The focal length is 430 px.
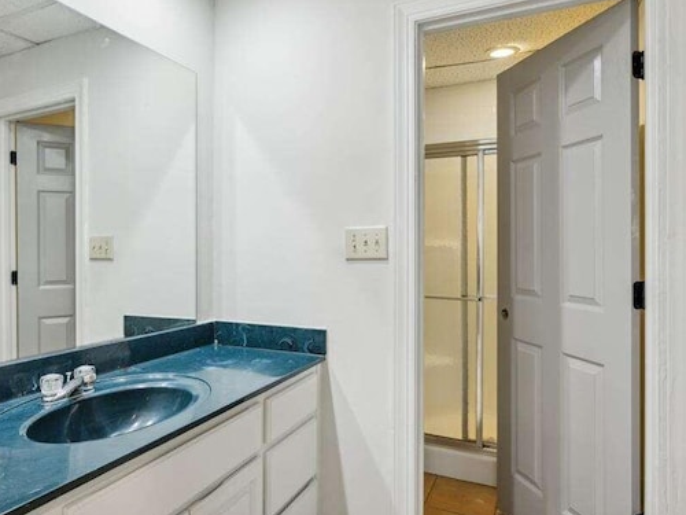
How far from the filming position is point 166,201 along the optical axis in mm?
1757

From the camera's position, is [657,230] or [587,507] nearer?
[657,230]

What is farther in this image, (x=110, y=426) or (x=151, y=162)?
(x=151, y=162)

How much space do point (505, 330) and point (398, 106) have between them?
1153 mm

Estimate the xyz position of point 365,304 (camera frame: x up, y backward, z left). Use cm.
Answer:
(-18, -167, -9)

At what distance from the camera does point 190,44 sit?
182 cm

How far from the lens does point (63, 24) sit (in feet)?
4.41

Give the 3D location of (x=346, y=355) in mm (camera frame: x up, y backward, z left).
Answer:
(-380, -1707, -13)

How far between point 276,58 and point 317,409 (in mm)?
1450

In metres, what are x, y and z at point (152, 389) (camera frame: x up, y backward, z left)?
(-0.41, -1.37, 0.60)

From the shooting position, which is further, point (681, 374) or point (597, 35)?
point (597, 35)

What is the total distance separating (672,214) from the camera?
129cm

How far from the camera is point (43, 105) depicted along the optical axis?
131cm

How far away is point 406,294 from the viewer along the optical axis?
1590 millimetres

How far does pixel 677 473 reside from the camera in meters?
1.31

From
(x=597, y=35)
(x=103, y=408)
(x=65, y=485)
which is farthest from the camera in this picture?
(x=597, y=35)

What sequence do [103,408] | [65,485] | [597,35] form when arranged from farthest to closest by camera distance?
[597,35] > [103,408] > [65,485]

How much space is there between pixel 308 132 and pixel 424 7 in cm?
62

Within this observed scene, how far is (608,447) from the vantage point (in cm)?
156

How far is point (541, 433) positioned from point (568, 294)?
611 mm

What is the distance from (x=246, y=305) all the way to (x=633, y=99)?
1634mm

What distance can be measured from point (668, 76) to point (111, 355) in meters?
1.98

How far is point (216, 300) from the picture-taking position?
6.41 feet
